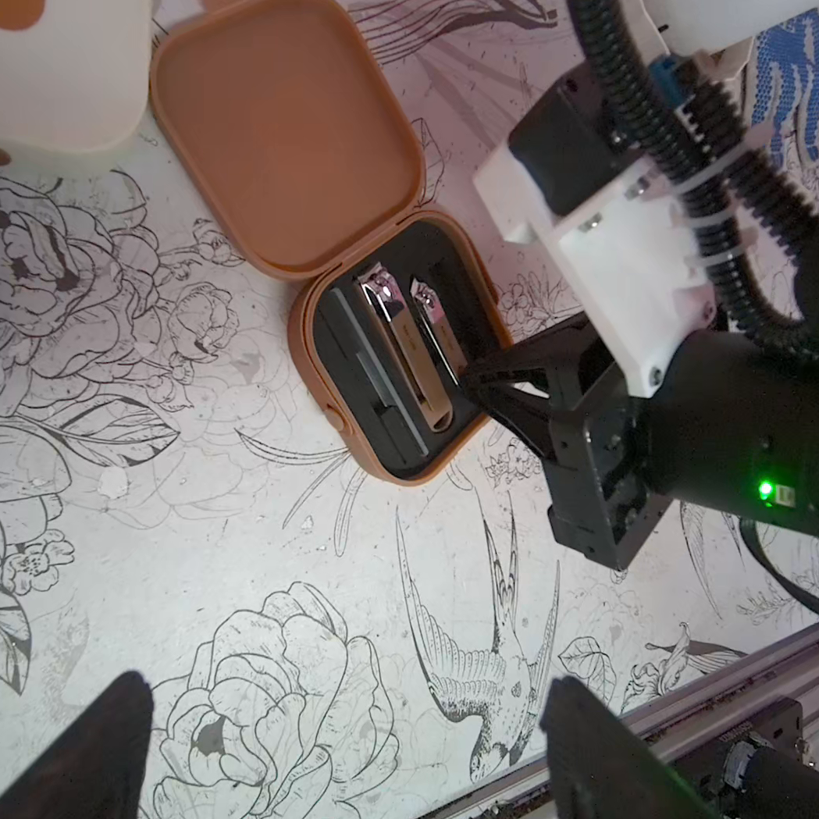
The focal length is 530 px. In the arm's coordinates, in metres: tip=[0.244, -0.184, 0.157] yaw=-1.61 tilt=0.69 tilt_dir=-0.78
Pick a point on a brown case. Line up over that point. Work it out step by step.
Brown case: at (281, 115)
Spot straight below the gripper: (182, 543)
Error right in the image ≈ 0.041 m
Error up in the image ≈ 0.180 m
Image right, in the arm's axes = (cos(yaw), sin(yaw)) = (cos(-1.61), sin(-1.61)) = (-0.039, -0.999)
Image up, in the arm's axes = (-sin(yaw), cos(yaw)) = (0.999, -0.039)
Move = error right × image right + error up × image up = 0.041 × (-0.039, -0.999) + 0.180 × (0.999, -0.039) = (0.178, -0.048) m
New position = tip + move = (0.244, -0.184) + (0.178, -0.048) = (0.422, -0.232) m
Distance to move = √(0.178² + (-0.048)²) = 0.184 m
Lined up to begin with (within 0.02 m)? 0.184 ≥ 0.02, so no
